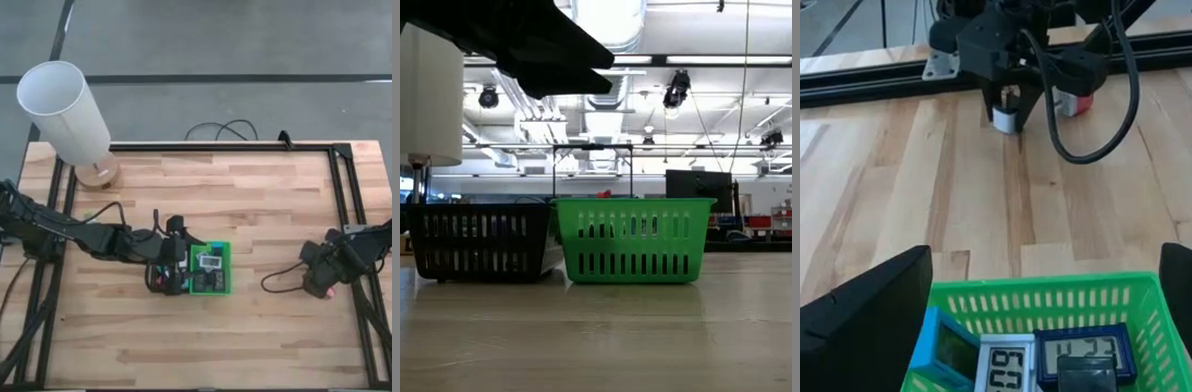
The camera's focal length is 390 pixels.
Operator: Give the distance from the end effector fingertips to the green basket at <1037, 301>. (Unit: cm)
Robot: 14.7 centimetres
